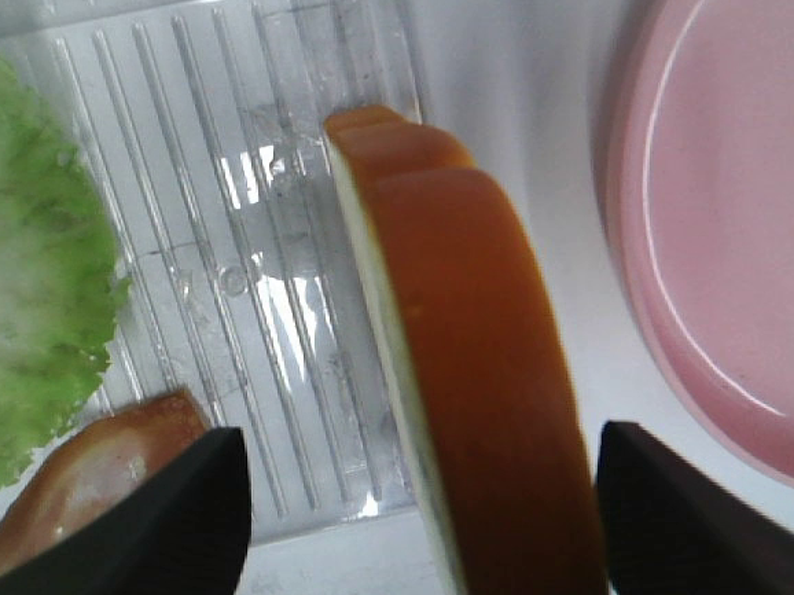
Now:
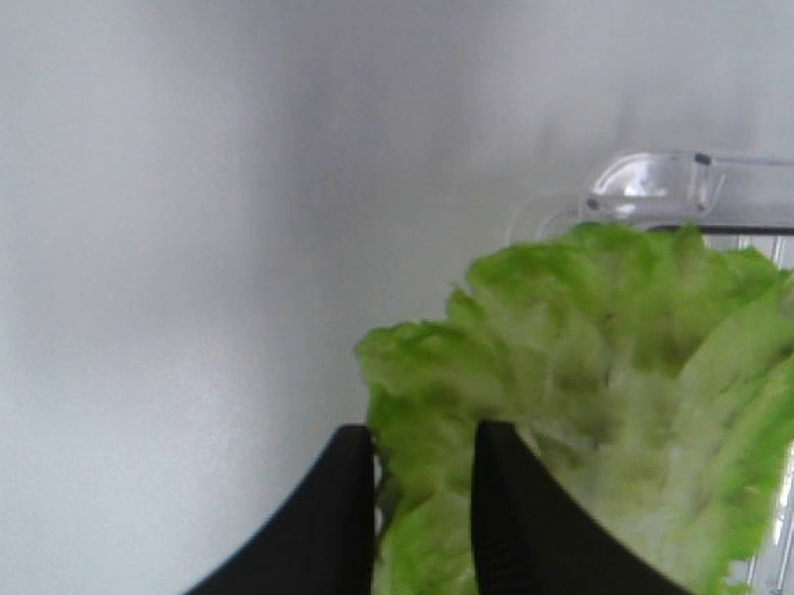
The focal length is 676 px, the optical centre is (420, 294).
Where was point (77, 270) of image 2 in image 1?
out of view
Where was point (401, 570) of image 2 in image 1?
out of view
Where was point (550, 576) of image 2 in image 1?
on the gripper
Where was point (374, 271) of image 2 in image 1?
out of view
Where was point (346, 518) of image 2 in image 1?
on the gripper
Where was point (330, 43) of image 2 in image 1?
out of view
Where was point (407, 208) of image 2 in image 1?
out of view
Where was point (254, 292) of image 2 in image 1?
out of view
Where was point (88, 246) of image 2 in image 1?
out of view
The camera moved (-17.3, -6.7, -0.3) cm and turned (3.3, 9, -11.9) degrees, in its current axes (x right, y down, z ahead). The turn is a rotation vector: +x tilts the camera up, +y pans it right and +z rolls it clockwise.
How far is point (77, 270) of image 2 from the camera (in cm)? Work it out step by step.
Same point in image 1: out of view, so can't triangulate
Depth by eye ≈ 15.2 cm
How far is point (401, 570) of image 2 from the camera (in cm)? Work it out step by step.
Same point in image 1: out of view, so can't triangulate
Depth by eye ≈ 11.5 cm
